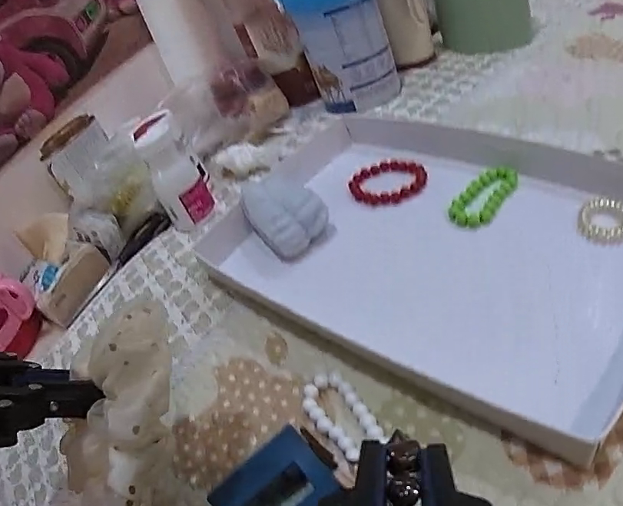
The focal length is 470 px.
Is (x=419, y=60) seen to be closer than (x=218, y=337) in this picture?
No

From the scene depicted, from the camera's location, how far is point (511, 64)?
0.516 metres

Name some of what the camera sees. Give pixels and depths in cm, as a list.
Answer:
- blue sharpener-like box [273,491]: 22.3 cm

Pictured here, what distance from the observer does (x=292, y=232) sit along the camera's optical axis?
0.360 meters

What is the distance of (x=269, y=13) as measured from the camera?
0.546 m

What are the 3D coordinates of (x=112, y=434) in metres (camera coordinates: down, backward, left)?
(0.076, -0.185, 0.092)

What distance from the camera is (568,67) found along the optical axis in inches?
18.63

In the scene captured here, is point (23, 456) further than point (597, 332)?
Yes

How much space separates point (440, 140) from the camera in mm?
399

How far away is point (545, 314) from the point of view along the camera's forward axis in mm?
253

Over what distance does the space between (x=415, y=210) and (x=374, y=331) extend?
11.6 centimetres

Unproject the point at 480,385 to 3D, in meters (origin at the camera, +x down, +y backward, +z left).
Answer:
(0.071, -0.238, -0.092)

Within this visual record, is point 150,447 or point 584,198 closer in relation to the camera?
point 150,447

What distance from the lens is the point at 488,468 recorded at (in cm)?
20.4

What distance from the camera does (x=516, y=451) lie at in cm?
20.4

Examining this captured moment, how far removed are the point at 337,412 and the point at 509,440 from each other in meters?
0.101

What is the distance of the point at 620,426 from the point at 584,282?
0.327 ft

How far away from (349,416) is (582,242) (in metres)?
0.193
